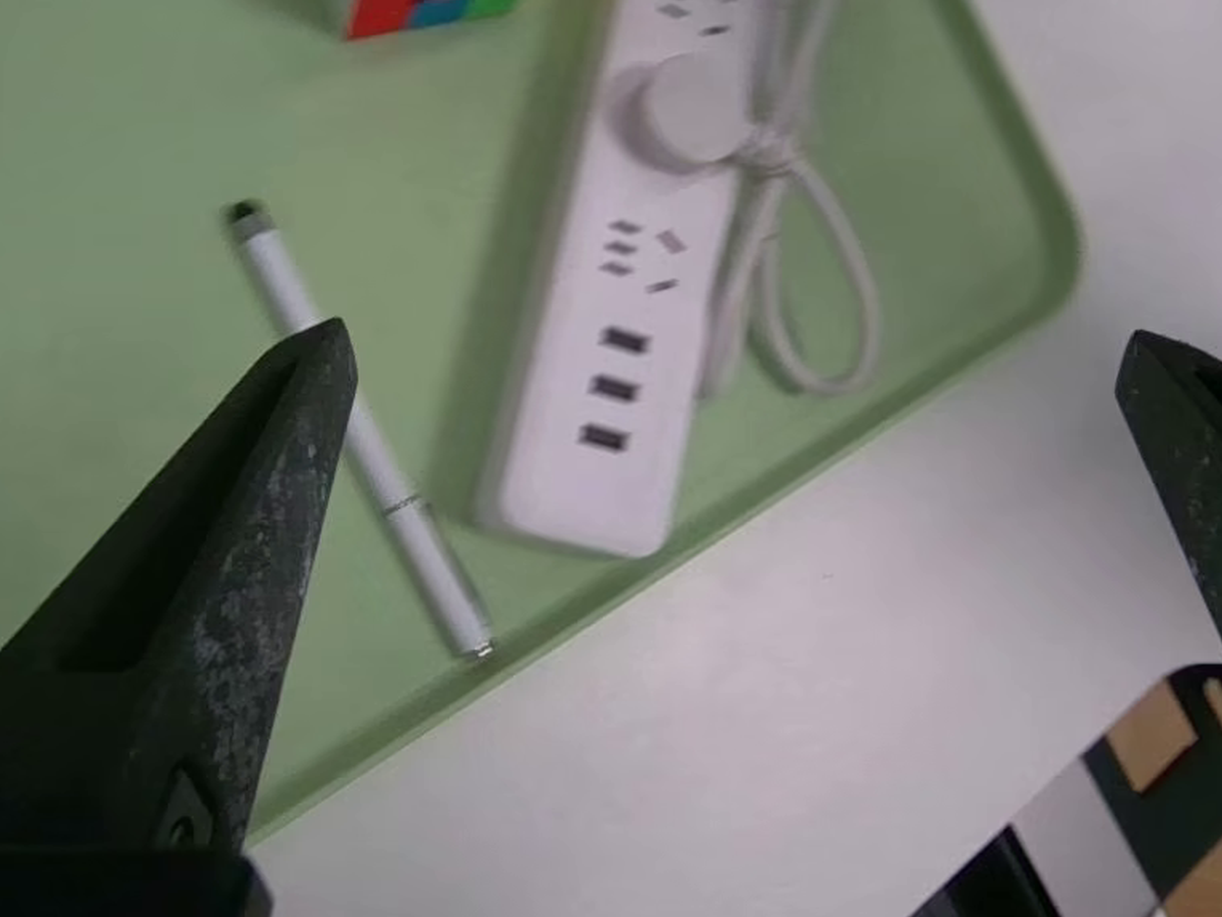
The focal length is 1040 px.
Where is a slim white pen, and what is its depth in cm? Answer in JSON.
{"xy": [408, 514], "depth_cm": 28.3}
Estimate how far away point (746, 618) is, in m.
0.327
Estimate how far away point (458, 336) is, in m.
0.303
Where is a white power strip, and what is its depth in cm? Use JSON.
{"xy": [594, 431], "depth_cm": 28.3}
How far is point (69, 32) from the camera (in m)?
0.275
